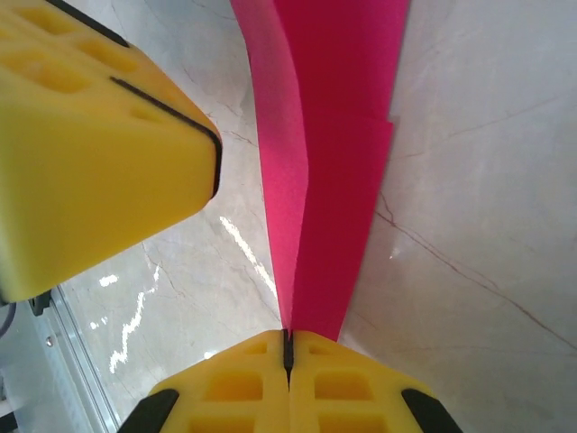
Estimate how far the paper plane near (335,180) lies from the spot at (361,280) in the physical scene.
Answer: 1.1 in
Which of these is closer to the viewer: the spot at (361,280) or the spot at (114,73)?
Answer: The spot at (114,73)
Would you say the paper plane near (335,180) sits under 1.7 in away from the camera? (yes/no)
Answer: No
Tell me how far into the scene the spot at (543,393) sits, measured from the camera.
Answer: 2.7 in
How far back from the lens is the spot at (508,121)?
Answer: 2.6 in
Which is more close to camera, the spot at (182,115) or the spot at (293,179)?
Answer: The spot at (182,115)
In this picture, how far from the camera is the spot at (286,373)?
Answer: 2.7 in
